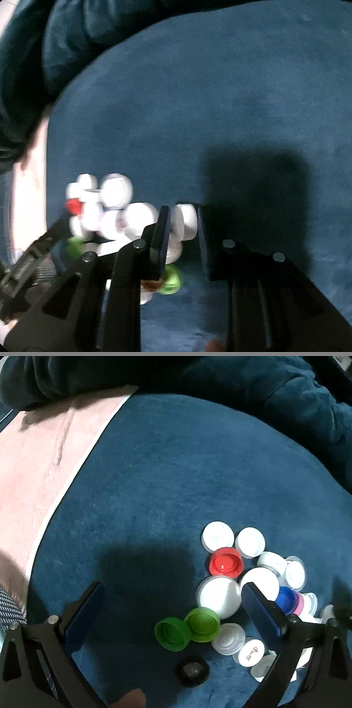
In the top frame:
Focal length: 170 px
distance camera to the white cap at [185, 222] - 13.1 centimetres.
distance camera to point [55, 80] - 28.5 centimetres.
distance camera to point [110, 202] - 16.6 centimetres.
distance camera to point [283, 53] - 11.2 centimetres.
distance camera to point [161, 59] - 18.2 centimetres.
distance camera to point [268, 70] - 12.0 centimetres.
